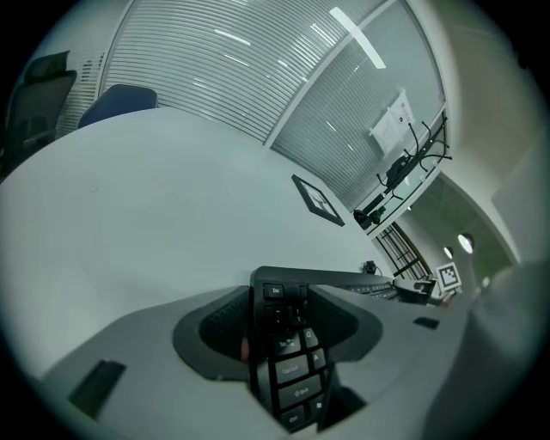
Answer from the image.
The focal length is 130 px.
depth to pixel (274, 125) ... 587 millimetres
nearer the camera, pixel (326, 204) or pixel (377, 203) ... pixel (326, 204)
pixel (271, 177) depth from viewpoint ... 336 millimetres
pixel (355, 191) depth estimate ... 1041 millimetres
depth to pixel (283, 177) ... 396 millimetres
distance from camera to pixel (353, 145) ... 733 millimetres
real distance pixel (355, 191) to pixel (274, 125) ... 886 millimetres
